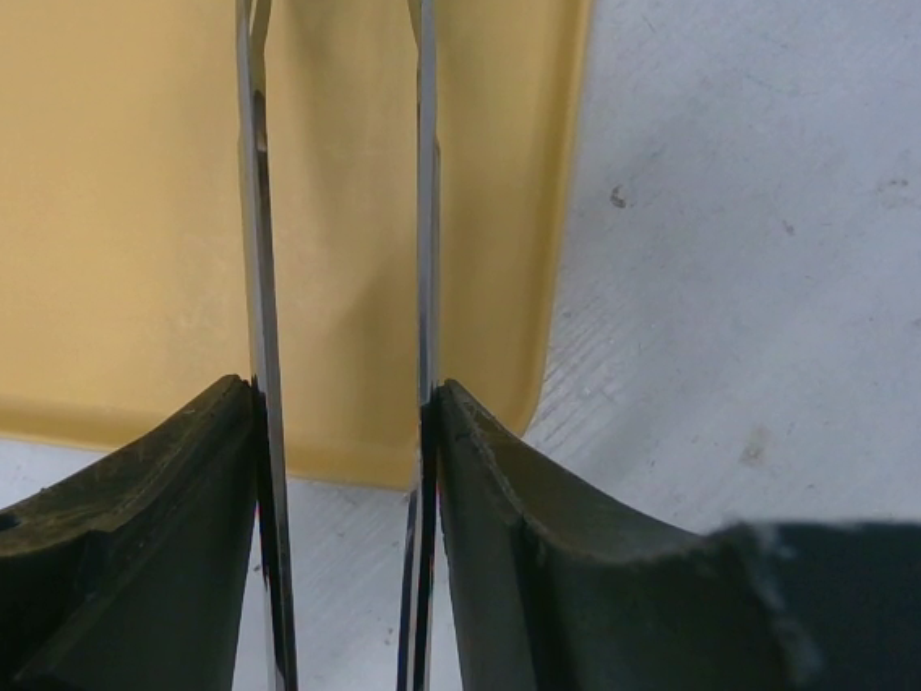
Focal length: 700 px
[request] Gripper aimed at the yellow tray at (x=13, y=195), within 5 centimetres? (Y/N)
[reply] N
[request] How far ahead along the tool axis is the yellow tray from the TCP, in cm?
[reply] 7.4 centimetres
